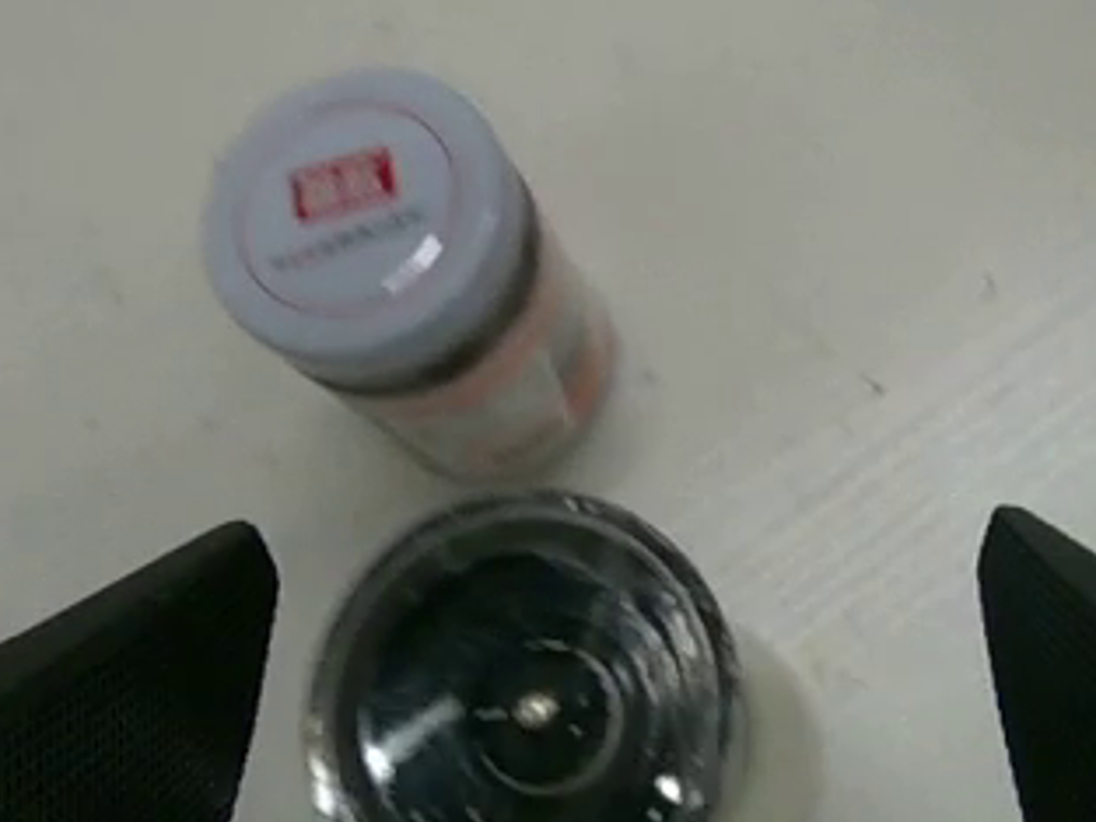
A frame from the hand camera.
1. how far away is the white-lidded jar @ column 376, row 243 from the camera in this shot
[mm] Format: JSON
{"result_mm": 263}
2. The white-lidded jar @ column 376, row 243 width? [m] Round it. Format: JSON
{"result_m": 0.06}
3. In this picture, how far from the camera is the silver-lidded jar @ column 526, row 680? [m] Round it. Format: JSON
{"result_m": 0.19}
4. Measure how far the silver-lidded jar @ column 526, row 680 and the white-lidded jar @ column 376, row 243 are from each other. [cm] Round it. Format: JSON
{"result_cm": 10}
